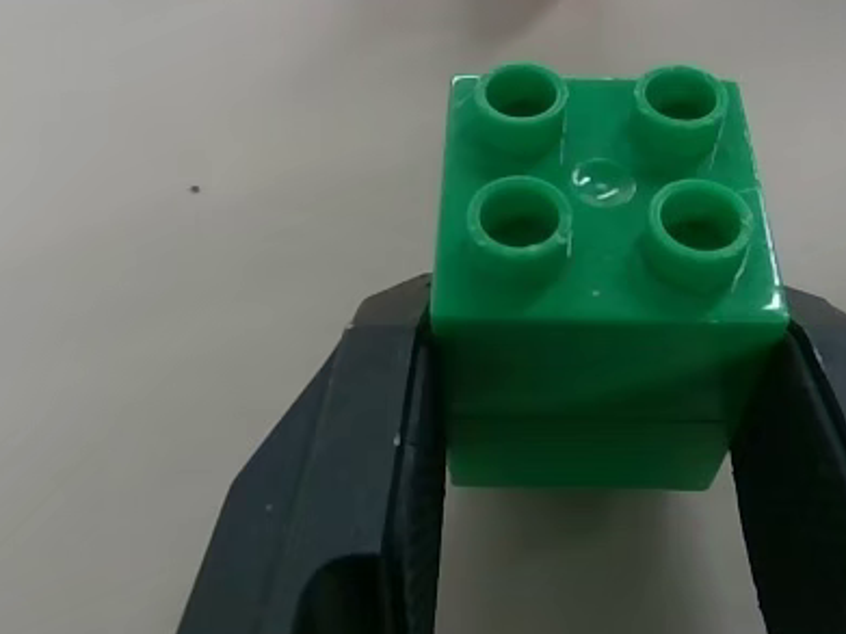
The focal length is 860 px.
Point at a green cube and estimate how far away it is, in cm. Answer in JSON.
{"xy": [613, 312], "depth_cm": 7.6}
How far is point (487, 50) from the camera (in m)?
0.156
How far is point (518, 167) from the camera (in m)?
0.086
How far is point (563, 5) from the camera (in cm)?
16.2
